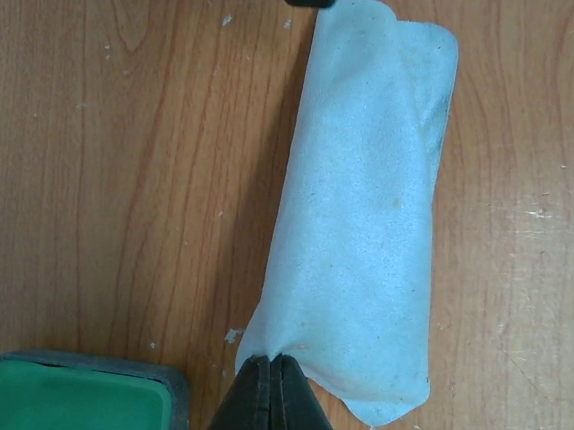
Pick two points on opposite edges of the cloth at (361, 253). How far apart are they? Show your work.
True span ~ 12.2 cm
Opposite edges: (329, 390), (416, 23)
Span in pixels = sqrt((416 - 329)**2 + (390 - 23)**2) = 377 px
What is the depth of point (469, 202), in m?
0.130
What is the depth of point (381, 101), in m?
0.115
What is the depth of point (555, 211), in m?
0.126
